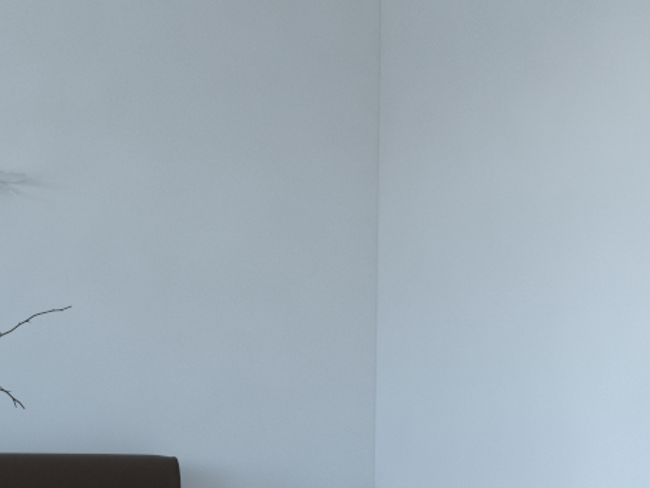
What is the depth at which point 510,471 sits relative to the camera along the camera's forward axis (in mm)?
3615

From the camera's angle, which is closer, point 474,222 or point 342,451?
point 474,222

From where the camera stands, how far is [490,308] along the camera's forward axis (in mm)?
3797

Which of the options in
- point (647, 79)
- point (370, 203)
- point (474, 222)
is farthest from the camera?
point (370, 203)

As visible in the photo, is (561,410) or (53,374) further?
(53,374)

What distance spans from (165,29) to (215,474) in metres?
1.54

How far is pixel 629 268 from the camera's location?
125 inches

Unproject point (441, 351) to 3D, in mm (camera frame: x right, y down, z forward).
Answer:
(367, 342, 4071)

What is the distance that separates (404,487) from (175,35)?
1.73m

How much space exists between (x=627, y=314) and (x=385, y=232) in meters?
1.50

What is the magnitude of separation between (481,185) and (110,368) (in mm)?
1348

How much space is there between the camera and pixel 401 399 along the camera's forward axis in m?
4.33

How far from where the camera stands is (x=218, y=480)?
4285 mm

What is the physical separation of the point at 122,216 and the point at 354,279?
33.9 inches

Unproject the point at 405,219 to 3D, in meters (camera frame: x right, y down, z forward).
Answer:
(0.27, -0.08, 4.39)

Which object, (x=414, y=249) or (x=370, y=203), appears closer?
(x=414, y=249)

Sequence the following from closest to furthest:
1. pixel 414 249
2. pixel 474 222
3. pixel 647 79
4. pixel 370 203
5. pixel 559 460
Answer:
1. pixel 647 79
2. pixel 559 460
3. pixel 474 222
4. pixel 414 249
5. pixel 370 203

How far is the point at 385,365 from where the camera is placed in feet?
14.7

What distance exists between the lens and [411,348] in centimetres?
428

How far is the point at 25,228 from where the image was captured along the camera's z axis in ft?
13.6

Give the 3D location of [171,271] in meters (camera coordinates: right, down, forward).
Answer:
(-0.52, 0.09, 4.32)

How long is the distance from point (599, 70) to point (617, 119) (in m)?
0.16

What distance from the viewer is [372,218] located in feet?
15.1
